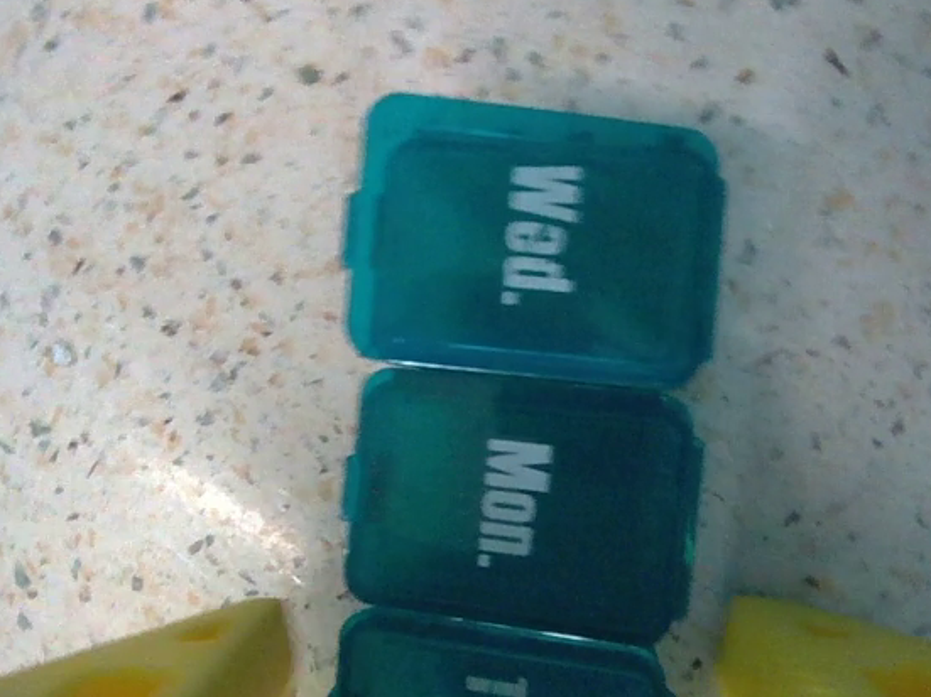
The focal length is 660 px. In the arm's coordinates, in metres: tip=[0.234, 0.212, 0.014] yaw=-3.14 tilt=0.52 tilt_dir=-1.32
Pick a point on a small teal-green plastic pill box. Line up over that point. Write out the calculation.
Small teal-green plastic pill box: pixel (539, 243)
Spot straight below the gripper: (509, 631)
Gap right in the image: about 0.006 m
Gap up in the image: about 0.051 m
Image right, in the arm's axes = (cos(yaw), sin(yaw)) = (cos(-3.14), sin(-3.14)) = (-1.000, -0.002)
Image up, in the arm's axes = (-sin(yaw), cos(yaw)) = (0.002, -1.000)
Move = gap right * image right + gap up * image up = 0.006 * (-1.000, -0.002) + 0.051 * (0.002, -1.000) = (-0.006, -0.051) m
Target = tip + move = (0.234, 0.212) + (-0.006, -0.051) = (0.228, 0.161) m
Distance to move = sqrt((-0.006)^2 + (-0.051)^2) = 0.051 m
Lined up to begin with (within 0.02 m)? 0.051 >= 0.02, so no
